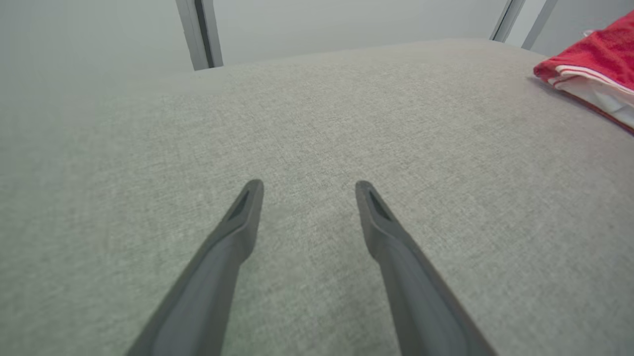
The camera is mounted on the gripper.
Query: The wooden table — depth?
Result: wooden table not visible
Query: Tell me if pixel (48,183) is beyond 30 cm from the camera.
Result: no
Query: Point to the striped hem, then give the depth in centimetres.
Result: (584,70), 22.4 cm
